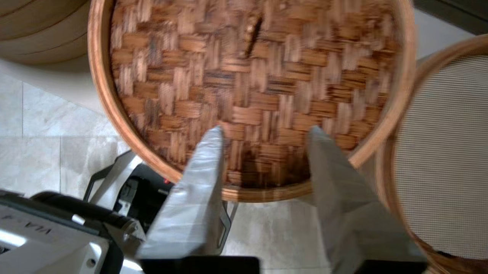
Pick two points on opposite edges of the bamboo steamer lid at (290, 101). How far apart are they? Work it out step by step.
Physical size ~ 25.6 cm
Endpoints: (101, 101), (407, 101)
Size in pixels = 407 - 101 = 306 px
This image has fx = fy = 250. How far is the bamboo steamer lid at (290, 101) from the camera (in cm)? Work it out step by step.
Distance from the camera = focal length * physical size / size in pixels = 250 * 25.6 / 306 = 20.9 cm
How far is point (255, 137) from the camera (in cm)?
20.8
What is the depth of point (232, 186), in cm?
20.8
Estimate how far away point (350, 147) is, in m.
0.212
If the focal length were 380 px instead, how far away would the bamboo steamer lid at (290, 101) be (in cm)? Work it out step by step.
Distance from the camera = focal length * physical size / size in pixels = 380 * 25.6 / 306 = 31.8 cm
